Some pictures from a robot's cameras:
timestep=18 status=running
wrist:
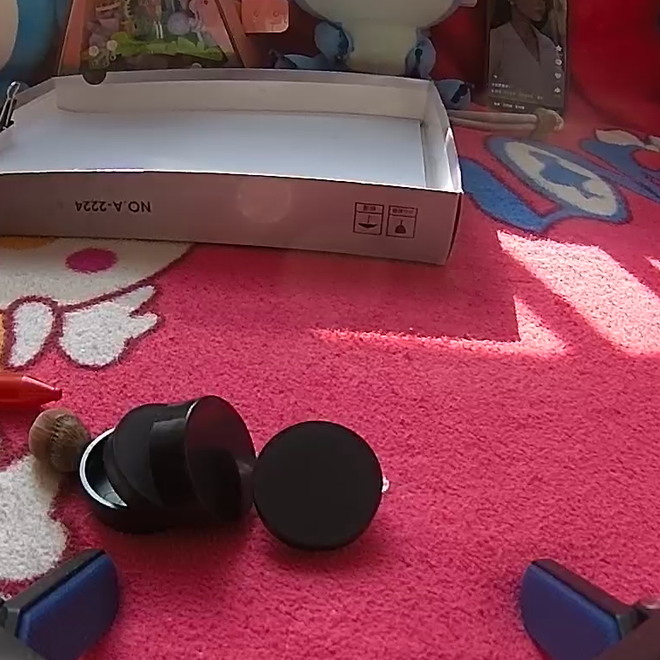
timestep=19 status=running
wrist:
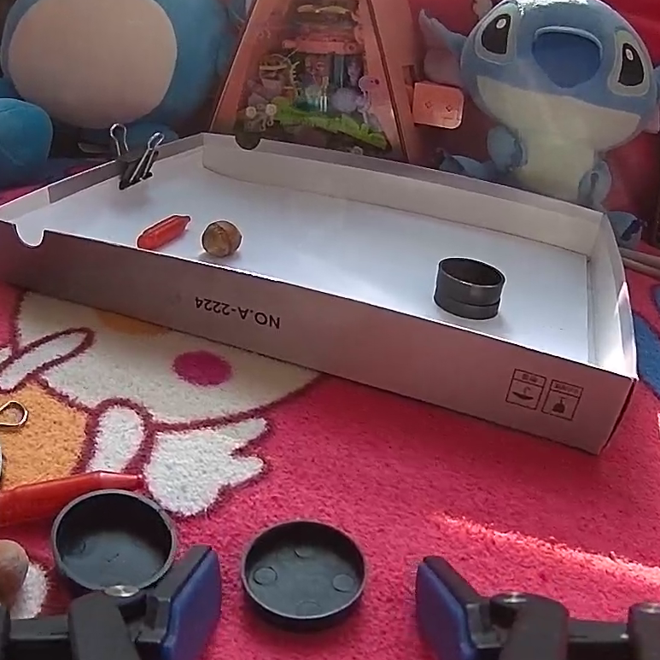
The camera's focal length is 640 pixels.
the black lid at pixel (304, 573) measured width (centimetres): 3
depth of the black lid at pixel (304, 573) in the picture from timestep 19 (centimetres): 16
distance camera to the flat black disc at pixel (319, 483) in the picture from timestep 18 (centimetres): 16
